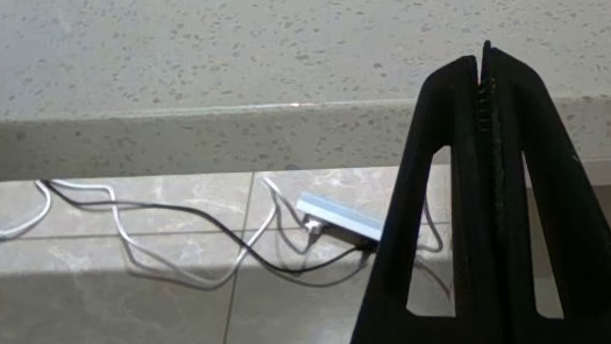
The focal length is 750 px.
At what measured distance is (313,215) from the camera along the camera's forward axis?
4.400 feet

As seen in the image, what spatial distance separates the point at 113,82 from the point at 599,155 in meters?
0.213

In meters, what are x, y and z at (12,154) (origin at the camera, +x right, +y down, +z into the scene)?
(-0.119, -0.008, 0.326)

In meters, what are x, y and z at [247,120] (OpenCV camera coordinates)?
(-0.022, -0.021, 0.304)

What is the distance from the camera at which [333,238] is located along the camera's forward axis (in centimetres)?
131.6

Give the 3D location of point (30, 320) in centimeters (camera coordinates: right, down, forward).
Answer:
(-43.7, 23.5, 130.3)

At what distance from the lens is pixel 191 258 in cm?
134.4

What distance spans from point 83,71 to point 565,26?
0.217 metres

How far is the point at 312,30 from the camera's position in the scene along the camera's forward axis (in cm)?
34.5

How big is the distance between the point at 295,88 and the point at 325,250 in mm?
997

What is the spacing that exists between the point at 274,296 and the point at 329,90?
97.7 centimetres

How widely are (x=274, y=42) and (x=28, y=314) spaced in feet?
3.617

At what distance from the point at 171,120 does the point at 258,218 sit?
1.076 meters

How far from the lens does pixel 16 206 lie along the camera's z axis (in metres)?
1.464

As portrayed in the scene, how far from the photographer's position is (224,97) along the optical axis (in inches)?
12.57

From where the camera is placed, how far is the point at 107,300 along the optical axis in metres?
1.310

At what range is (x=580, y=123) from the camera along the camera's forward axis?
0.293 metres

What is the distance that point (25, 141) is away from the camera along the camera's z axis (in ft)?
1.054
